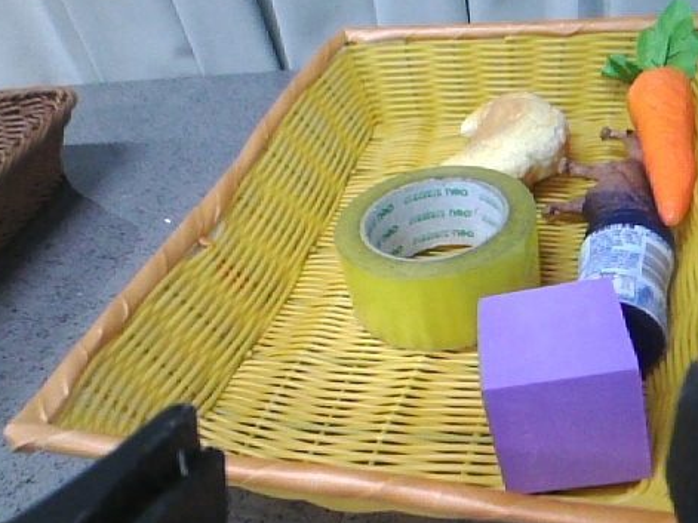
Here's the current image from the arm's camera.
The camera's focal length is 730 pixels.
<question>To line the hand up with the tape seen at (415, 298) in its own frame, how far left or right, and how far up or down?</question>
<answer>1.0 centimetres to the left and 7.8 centimetres down</answer>
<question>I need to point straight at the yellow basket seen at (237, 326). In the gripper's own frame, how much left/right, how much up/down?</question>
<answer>10.8 centimetres to the left and 11.0 centimetres down</answer>
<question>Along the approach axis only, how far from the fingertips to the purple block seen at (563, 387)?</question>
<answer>~13.9 centimetres</answer>
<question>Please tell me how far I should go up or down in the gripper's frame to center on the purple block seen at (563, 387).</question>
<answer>7.2 centimetres down</answer>
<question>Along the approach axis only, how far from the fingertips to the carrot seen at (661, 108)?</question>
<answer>~33.8 centimetres</answer>
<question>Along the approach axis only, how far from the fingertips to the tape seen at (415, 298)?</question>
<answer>~23.3 centimetres</answer>
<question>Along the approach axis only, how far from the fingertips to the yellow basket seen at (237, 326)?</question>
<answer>~26.4 centimetres</answer>
